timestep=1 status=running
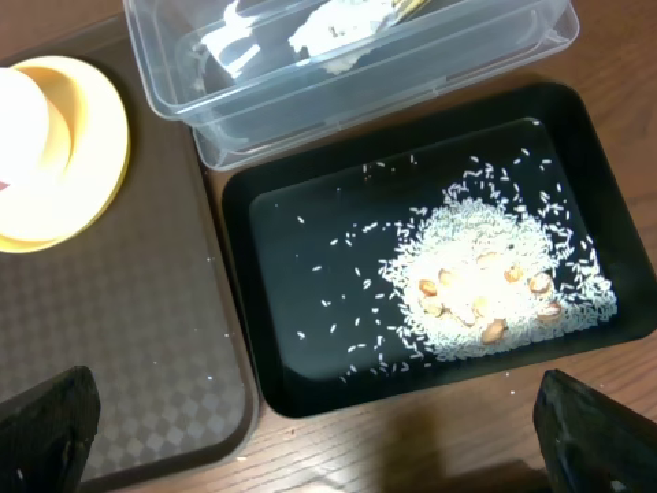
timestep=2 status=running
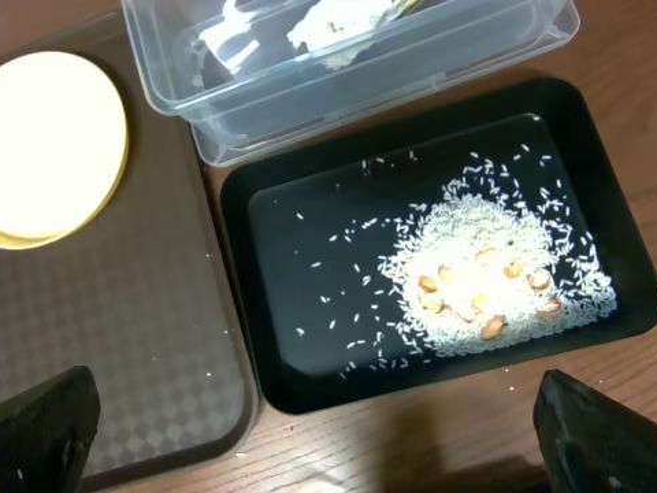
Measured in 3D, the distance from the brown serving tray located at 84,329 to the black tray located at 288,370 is 18.0 cm.
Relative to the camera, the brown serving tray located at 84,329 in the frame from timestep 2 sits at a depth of 36.8 cm.
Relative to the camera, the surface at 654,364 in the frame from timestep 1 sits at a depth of 31.1 cm.
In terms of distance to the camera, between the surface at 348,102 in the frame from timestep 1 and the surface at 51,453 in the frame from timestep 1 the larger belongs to the surface at 348,102 in the frame from timestep 1.
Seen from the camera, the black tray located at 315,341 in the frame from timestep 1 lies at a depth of 34.4 cm.
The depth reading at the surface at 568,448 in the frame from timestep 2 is 8.5 cm.
